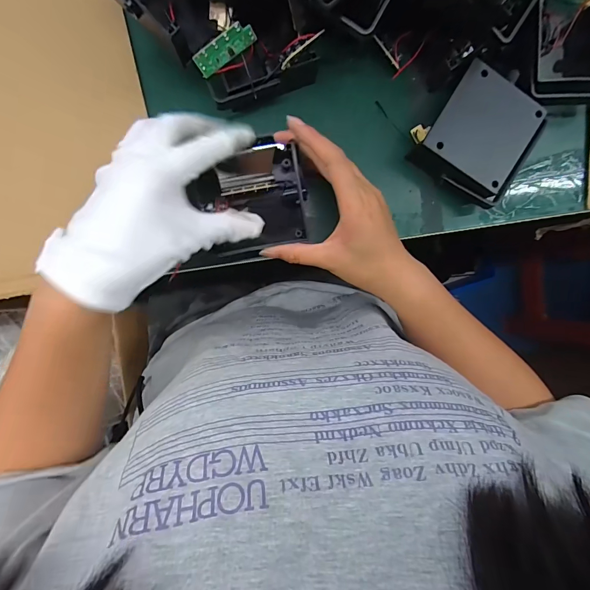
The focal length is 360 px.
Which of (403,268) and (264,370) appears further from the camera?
(403,268)

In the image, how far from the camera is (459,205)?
0.35 metres

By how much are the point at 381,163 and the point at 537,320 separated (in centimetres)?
95.1

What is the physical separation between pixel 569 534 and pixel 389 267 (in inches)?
7.47

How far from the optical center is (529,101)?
0.30m

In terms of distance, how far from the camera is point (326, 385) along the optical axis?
22.9 cm

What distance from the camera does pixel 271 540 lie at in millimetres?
170

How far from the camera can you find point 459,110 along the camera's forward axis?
0.30 m

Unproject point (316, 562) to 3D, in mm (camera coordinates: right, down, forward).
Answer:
(10, 122, 161)

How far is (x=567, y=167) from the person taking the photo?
0.34m

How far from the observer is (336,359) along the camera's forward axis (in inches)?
9.82

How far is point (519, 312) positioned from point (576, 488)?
1.04 m

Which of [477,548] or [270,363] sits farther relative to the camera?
[270,363]

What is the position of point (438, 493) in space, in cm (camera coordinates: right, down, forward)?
(7.3, 10.1, 17.9)

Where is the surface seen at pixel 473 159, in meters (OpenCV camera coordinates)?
(0.155, -0.118, 0.306)

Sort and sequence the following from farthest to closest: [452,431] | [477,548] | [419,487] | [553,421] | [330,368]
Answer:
[553,421]
[330,368]
[452,431]
[419,487]
[477,548]

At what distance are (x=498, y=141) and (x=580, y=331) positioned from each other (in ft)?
2.91

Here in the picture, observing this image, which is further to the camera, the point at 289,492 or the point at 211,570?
the point at 289,492

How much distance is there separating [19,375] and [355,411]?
0.750 feet

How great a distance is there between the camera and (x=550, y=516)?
0.17 meters

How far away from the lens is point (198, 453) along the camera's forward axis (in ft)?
0.65

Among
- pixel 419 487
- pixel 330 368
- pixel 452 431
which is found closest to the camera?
pixel 419 487

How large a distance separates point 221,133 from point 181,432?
0.20 metres
